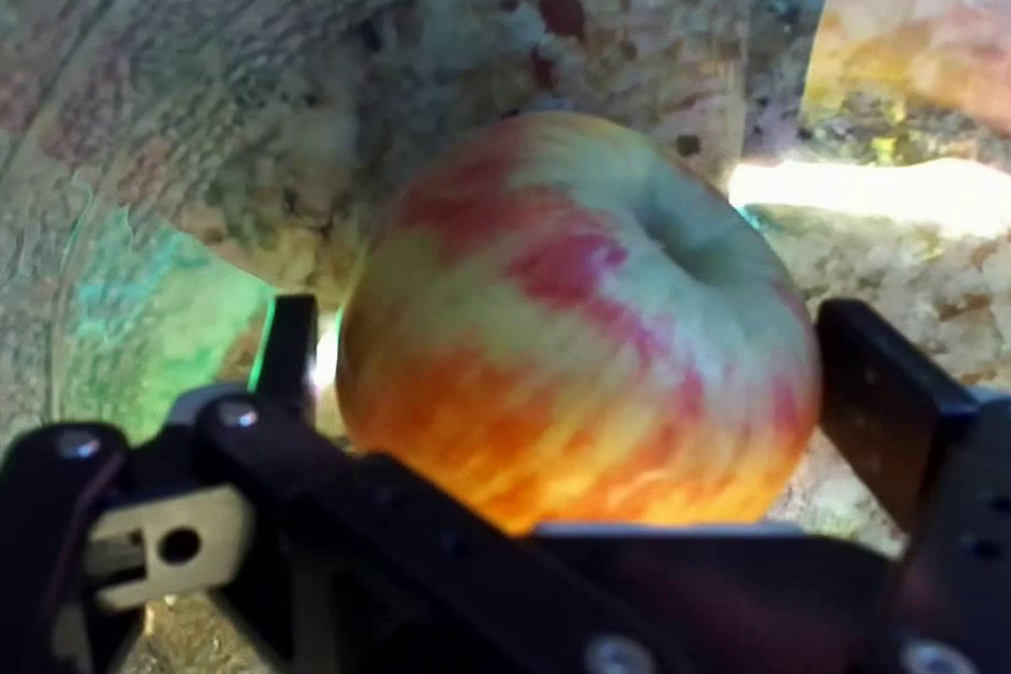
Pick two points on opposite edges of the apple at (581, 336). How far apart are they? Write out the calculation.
Real size: about 7.4 cm
Edge pixels: (381, 224), (800, 459)
Size in the image = sqrt((800 - 381)^2 + (459 - 224)^2) = 480 px
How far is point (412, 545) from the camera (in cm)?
8.5
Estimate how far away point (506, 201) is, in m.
0.138
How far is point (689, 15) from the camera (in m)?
0.190
